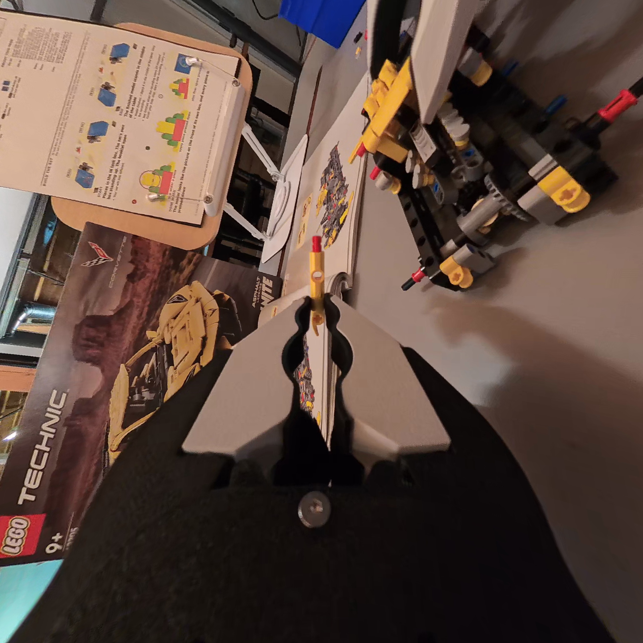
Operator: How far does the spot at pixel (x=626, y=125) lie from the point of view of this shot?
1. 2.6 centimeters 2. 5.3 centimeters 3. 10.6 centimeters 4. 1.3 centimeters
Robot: 3
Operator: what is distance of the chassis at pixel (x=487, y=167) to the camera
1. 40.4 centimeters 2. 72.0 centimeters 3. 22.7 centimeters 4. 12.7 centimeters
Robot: 4
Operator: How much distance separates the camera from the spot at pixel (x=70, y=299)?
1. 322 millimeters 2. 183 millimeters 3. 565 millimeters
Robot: 1
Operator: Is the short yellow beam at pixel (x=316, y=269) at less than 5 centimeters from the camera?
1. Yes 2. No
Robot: 2
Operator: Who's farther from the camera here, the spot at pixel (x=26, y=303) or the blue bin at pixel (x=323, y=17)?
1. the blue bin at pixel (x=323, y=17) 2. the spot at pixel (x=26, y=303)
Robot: 2
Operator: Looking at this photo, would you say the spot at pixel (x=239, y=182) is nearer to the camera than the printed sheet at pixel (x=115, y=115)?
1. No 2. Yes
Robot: 1
